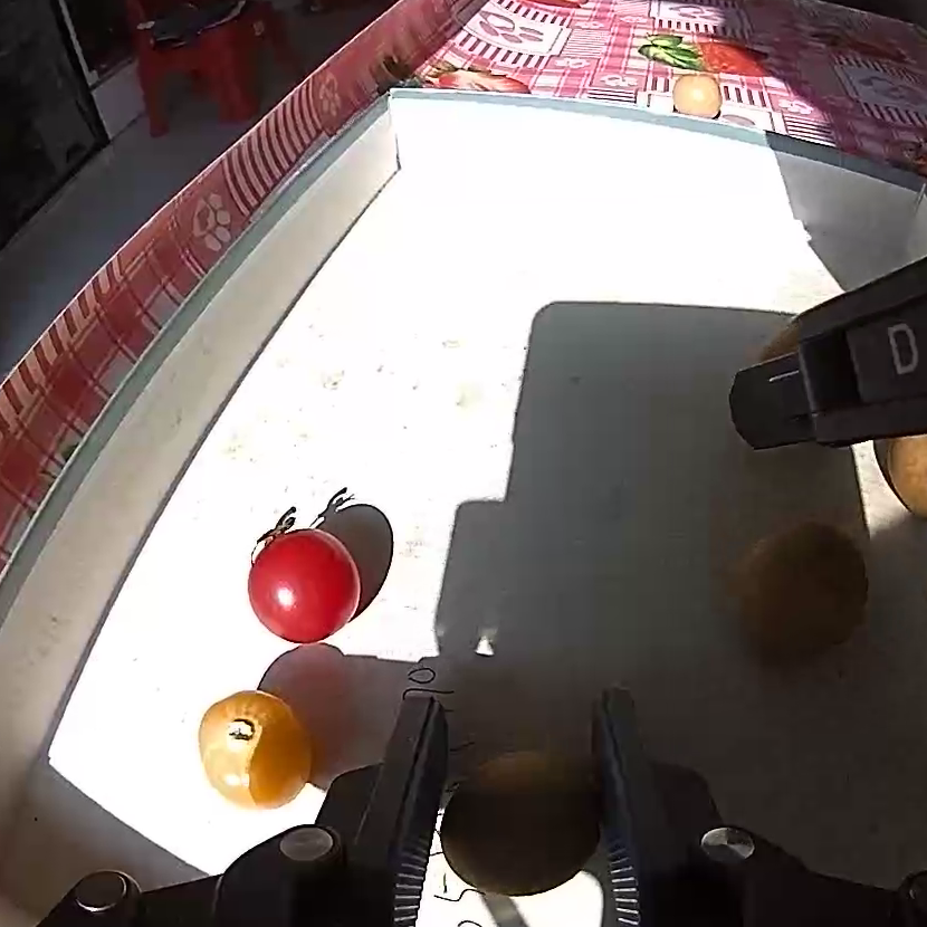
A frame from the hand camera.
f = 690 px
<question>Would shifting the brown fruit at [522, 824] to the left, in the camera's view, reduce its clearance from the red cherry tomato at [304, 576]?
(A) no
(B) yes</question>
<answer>B</answer>
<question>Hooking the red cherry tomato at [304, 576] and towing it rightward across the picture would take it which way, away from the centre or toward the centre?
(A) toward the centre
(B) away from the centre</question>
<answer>A</answer>
